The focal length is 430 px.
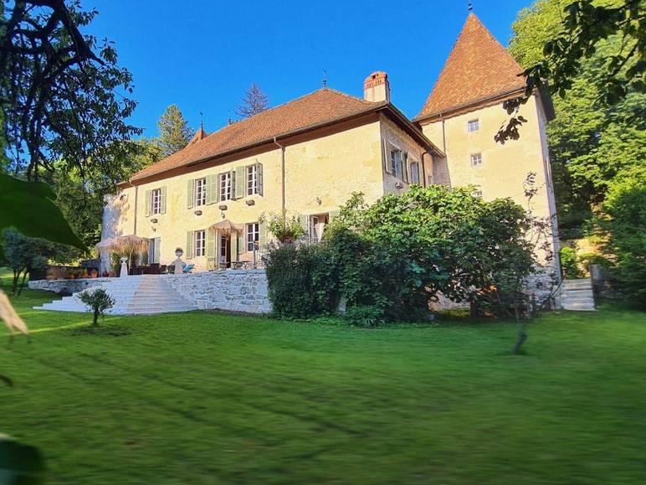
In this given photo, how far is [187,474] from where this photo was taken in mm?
2312

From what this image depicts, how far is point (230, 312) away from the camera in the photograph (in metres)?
14.9

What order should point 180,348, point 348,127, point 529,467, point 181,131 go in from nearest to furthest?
point 529,467
point 180,348
point 348,127
point 181,131

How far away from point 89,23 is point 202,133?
19.7m

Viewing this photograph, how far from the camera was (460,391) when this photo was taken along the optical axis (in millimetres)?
4105

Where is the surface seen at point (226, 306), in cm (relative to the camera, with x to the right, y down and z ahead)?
(-341, 228, 1549)

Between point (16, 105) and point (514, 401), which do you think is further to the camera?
point (16, 105)

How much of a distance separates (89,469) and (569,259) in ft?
71.3

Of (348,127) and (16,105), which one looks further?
(348,127)

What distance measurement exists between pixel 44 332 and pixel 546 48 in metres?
9.73

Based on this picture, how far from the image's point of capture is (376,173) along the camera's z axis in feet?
52.0

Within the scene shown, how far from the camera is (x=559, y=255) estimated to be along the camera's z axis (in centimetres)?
1885

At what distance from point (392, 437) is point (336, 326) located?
827cm

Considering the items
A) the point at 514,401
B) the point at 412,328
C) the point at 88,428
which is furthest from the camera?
the point at 412,328

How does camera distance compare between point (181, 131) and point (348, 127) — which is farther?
point (181, 131)

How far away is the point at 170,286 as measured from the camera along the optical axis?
57.5 feet

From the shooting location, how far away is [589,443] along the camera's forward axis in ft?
8.80

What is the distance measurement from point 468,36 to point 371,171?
1255 cm

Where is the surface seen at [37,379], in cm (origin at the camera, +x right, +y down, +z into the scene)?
(-292, 140, 454)

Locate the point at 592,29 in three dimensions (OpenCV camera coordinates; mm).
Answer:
(2738, -2156, 4284)

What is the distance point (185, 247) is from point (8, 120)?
15.2m

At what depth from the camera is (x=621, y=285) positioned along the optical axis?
48.1 ft

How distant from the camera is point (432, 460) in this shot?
8.11ft
